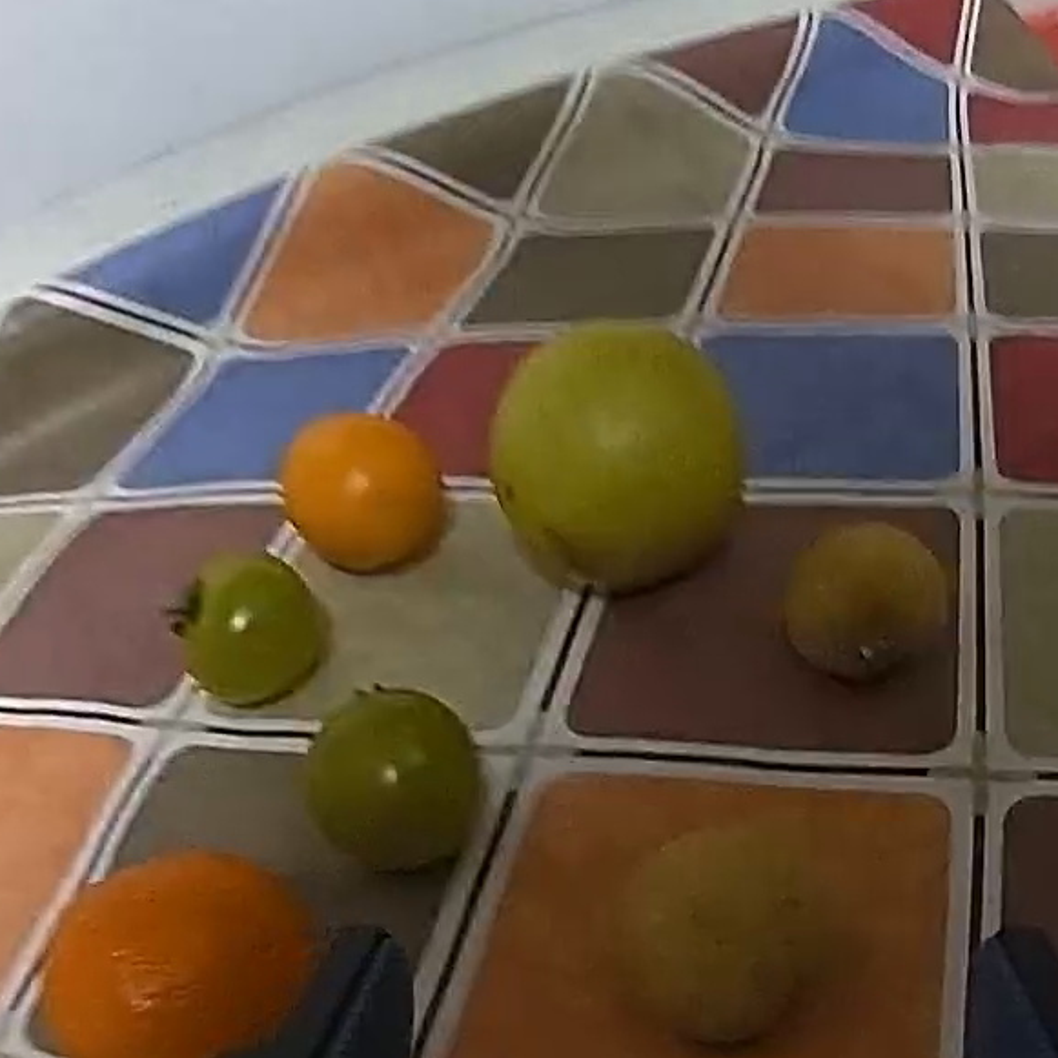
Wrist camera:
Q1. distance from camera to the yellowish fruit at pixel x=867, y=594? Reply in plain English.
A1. Depth: 0.182 m.

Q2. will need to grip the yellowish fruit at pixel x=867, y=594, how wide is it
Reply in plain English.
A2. I'd put it at 0.028 m.

